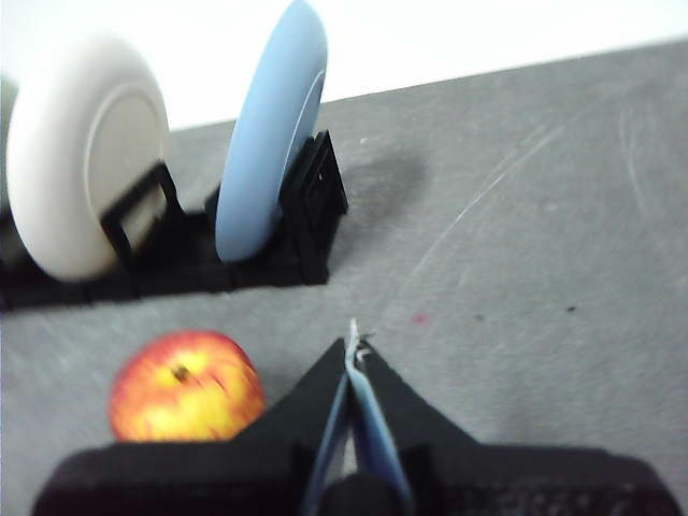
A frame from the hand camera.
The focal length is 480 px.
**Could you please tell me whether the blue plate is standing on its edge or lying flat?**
Standing on its edge

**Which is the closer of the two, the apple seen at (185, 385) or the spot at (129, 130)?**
the apple seen at (185, 385)

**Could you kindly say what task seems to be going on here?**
Possibly placing dishes in a rack

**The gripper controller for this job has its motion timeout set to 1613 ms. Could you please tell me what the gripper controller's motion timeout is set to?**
The motion timeout is set to 1613 ms.

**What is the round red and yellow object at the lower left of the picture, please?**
An apple

